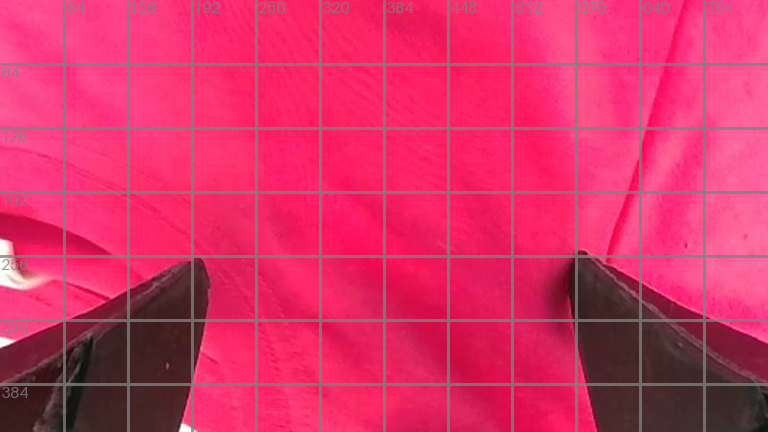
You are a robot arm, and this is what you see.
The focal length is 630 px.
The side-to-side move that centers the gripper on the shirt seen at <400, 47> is 0.4 centimeters right.
